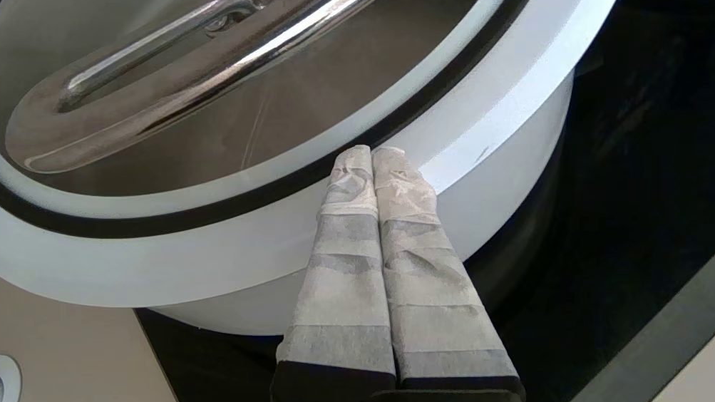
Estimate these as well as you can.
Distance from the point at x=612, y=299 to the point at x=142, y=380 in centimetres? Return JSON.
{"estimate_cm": 24.5}
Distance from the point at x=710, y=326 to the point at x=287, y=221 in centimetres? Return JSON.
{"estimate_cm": 18.7}
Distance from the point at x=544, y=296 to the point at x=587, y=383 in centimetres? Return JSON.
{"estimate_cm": 3.9}
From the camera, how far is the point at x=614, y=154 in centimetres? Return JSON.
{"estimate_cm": 24.4}
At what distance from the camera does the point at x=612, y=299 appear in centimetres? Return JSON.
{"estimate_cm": 21.5}
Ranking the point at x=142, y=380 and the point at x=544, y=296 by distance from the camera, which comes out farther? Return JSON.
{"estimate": "point at x=142, y=380"}
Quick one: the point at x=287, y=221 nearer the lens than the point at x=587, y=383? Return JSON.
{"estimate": true}
